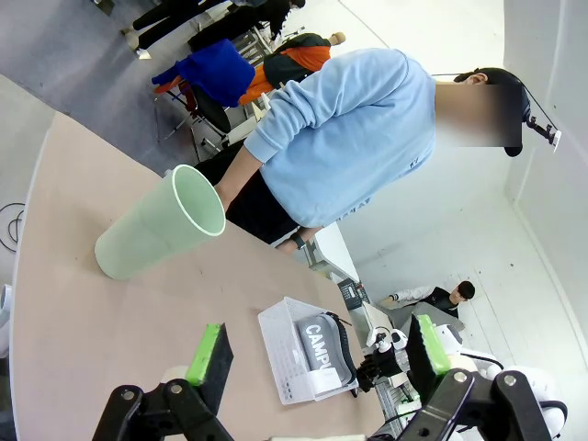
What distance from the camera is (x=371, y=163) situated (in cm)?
85.1

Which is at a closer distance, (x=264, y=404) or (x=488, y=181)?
(x=264, y=404)

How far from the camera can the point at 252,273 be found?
28.91 inches

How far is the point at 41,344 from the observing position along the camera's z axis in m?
0.244

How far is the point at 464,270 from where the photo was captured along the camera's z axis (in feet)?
11.120

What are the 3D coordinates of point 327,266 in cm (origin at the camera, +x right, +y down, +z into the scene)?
(13.6, 15.2, 168.1)

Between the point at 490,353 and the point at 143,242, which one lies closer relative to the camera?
the point at 143,242

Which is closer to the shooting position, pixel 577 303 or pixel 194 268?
pixel 194 268

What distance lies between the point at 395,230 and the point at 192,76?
2.811 m

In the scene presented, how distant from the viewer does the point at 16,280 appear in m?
0.245

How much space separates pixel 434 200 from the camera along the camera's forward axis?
11.772 feet

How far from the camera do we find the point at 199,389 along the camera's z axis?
10.4cm

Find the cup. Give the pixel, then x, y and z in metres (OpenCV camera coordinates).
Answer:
(161, 224), at (-0.142, -0.013, 0.318)

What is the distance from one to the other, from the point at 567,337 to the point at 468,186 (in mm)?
2038

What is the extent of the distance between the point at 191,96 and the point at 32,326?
8.186ft

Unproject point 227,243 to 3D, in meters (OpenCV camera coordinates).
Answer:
(-0.157, 0.015, 0.698)

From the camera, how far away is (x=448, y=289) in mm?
3396

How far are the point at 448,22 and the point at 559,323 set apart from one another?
11.212ft
